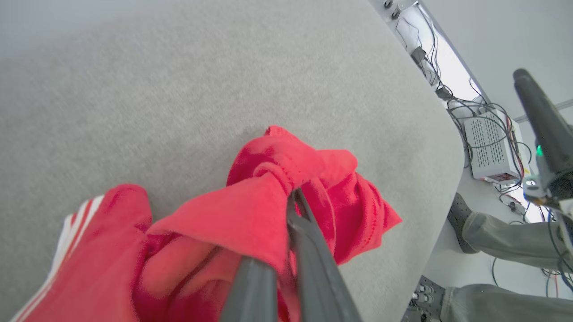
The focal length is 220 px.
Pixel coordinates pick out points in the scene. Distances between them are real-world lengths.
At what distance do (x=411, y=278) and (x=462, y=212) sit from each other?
1.055 meters

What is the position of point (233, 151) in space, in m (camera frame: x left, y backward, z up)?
(0.051, -0.216, 0.003)

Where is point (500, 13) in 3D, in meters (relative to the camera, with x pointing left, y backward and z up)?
(-1.120, -1.065, 0.736)

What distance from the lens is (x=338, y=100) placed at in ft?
0.969

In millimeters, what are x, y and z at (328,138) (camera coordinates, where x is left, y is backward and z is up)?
(-53, -269, 19)

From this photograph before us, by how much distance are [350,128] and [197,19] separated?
22.9 centimetres

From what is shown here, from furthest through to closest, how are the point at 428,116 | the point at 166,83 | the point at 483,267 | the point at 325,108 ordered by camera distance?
the point at 483,267 > the point at 428,116 > the point at 325,108 > the point at 166,83

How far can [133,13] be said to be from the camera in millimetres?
227

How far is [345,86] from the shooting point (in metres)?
0.311

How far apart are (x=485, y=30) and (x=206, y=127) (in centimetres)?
166.7

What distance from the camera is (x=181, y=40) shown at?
236 millimetres

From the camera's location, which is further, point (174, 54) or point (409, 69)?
point (409, 69)

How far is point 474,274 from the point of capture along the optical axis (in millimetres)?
1084

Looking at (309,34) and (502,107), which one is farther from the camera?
(502,107)

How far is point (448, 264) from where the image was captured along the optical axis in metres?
1.024

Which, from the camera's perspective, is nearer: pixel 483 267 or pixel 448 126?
pixel 448 126

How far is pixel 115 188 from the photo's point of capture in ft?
0.546

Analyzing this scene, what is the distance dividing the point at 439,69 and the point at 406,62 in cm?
134.2

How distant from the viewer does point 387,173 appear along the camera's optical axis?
30.6 cm

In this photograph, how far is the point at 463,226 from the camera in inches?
41.14

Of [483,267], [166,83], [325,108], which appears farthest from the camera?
[483,267]

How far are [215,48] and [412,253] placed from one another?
373mm

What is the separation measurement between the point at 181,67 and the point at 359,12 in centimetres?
35.4
